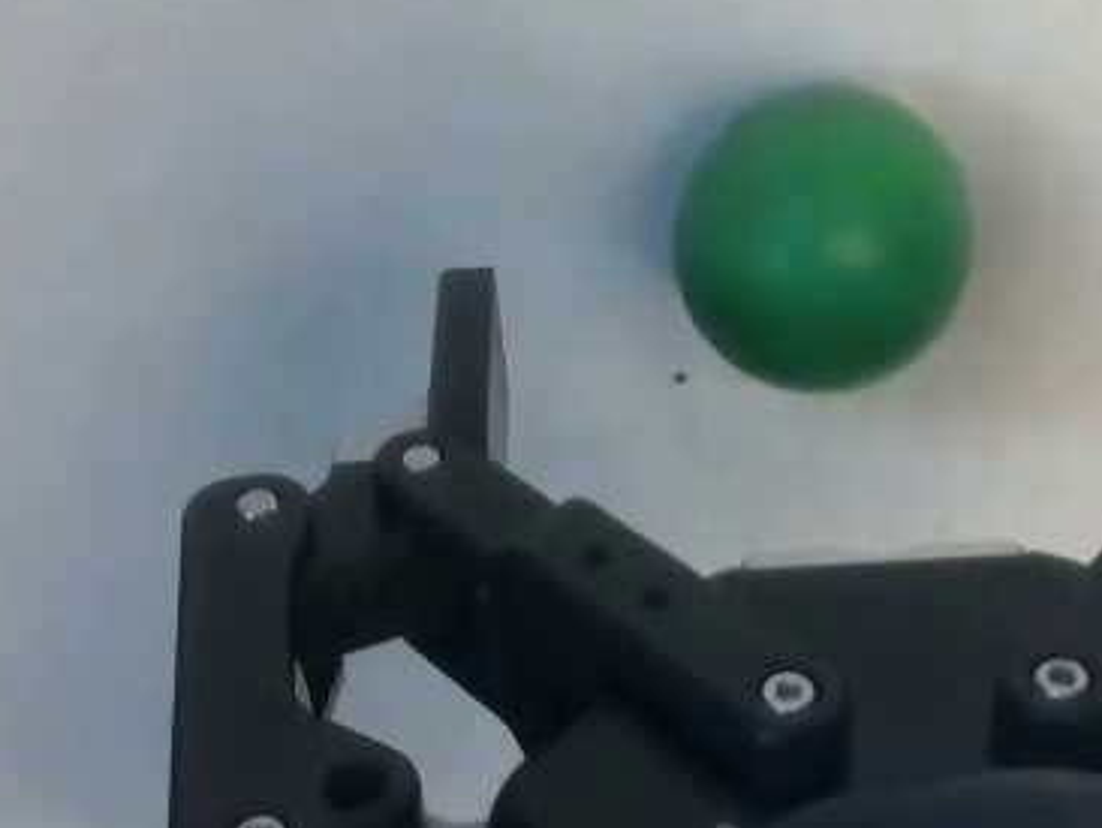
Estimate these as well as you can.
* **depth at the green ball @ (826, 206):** 25.0 cm
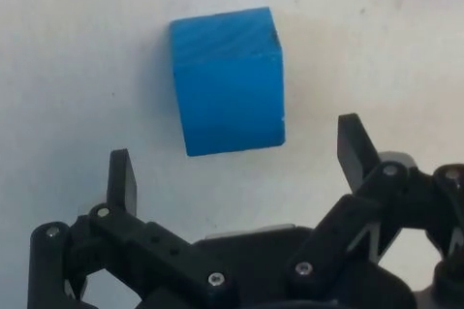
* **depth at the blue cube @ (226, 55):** 26.5 cm
